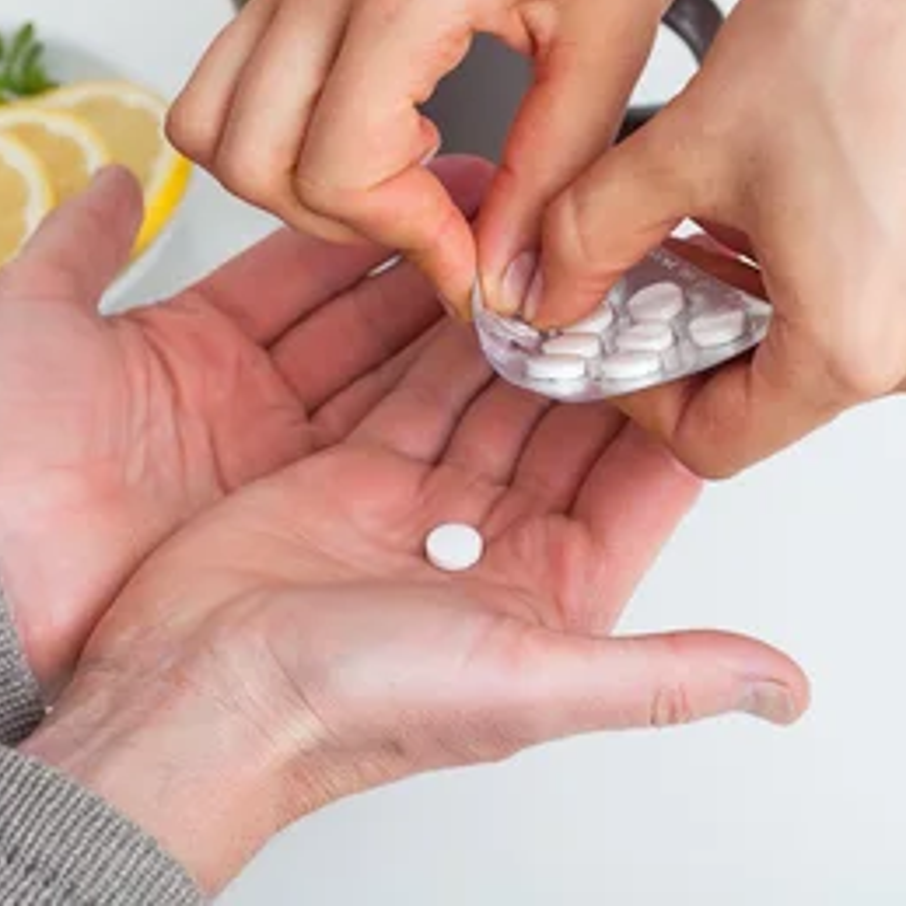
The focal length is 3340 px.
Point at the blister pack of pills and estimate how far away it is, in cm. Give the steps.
Pixel: (631, 334)
Opposite edges: (491, 362), (767, 306)
Size in the image = √((767 - 491)² + (362 - 306)²) = 282 px
True size ≈ 6.9 cm
Depth = focal length × true size / size in the image = 3340 × 6.9 / 282 = 81.7 cm
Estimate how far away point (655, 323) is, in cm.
81.3
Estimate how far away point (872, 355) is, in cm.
75.0
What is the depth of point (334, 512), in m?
0.87
